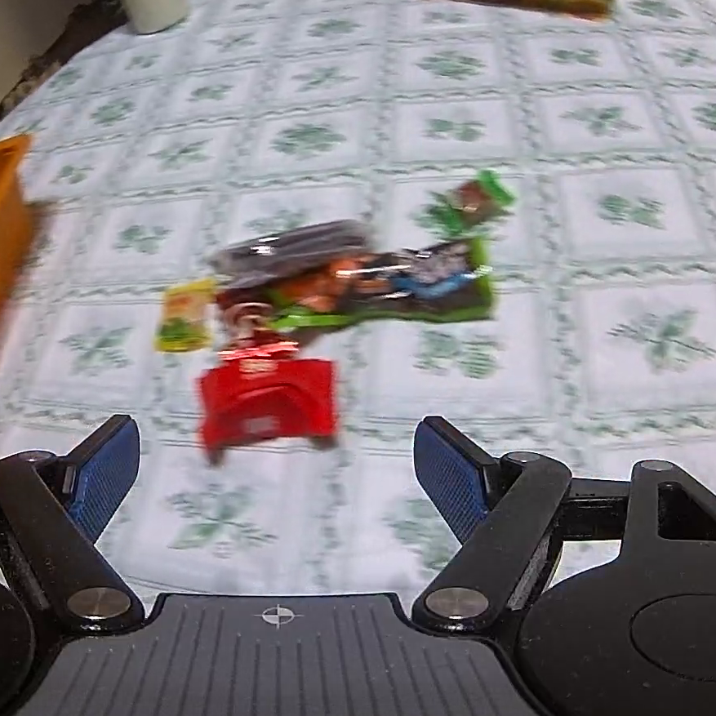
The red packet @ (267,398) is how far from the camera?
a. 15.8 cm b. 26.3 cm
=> b
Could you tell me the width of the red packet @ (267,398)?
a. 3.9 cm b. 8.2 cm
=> a
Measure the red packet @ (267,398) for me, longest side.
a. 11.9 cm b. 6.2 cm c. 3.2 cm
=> b
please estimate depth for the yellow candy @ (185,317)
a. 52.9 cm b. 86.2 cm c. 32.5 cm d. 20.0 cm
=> c
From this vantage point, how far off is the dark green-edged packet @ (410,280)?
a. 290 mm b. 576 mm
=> a
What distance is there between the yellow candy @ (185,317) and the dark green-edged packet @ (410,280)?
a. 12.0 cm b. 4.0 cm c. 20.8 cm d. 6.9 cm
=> a
